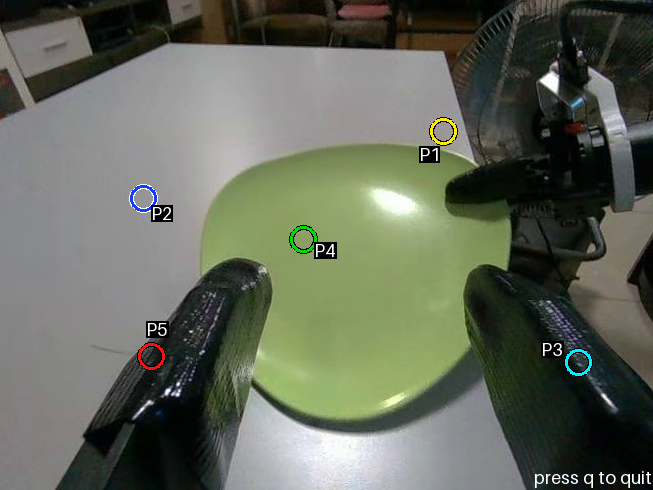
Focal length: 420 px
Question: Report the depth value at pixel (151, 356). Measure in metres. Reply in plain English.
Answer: In camera coordinates, pixel (151, 356) has a depth of 0.06 metres.

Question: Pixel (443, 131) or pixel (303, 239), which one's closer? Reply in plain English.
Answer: In the comparison between pixel (303, 239) and pixel (443, 131), the closer to the camera is pixel (303, 239).

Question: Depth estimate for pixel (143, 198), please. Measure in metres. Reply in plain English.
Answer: The depth of pixel (143, 198) is 0.43 metres.

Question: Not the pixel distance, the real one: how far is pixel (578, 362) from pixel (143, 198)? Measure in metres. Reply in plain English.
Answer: Going straight from pixel (578, 362) to pixel (143, 198) covers 0.44 metres.

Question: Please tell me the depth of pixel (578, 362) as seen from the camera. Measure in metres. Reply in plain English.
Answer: The distance from the camera to pixel (578, 362) is 0.06 metres.

